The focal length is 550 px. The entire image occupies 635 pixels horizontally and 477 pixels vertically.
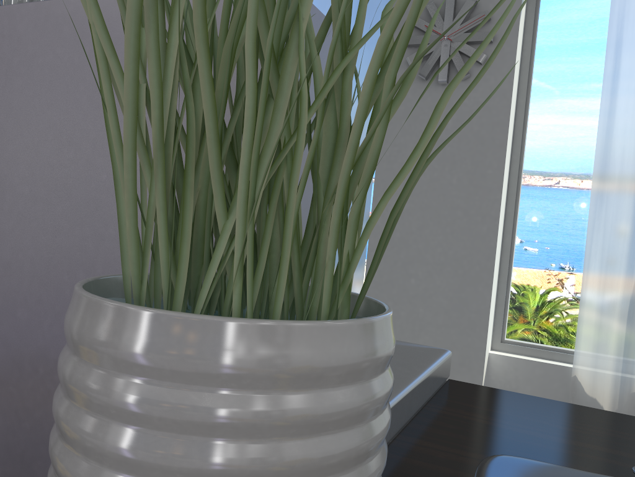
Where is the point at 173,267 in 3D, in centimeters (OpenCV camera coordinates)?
(-6, 1, 22)

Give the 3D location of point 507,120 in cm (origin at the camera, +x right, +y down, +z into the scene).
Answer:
(105, -65, 304)

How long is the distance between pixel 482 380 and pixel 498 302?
0.49m

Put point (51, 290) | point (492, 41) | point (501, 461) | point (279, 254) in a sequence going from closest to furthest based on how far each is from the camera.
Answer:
point (279, 254) → point (51, 290) → point (501, 461) → point (492, 41)

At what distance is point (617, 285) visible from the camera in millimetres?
2856

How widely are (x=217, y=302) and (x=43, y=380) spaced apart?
0.29m

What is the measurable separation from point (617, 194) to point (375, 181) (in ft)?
4.30

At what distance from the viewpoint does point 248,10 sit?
19 cm

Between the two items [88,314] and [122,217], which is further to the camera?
[122,217]

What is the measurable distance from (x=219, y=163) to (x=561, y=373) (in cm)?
325

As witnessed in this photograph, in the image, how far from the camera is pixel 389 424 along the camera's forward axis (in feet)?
0.78

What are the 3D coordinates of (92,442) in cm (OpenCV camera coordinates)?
(-8, 7, 19)

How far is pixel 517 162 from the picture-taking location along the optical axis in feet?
10.7

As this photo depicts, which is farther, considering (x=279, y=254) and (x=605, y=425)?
(x=605, y=425)

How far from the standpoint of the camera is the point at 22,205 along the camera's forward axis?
47 cm

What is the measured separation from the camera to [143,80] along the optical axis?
10.2 inches

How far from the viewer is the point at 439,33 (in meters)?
3.14

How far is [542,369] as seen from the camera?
3083mm

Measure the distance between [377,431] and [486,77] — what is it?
3.17 meters

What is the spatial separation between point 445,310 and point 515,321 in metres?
0.46

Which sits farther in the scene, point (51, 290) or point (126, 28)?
point (51, 290)

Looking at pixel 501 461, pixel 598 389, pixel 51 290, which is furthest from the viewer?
pixel 598 389

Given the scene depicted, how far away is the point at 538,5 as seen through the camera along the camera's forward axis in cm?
324
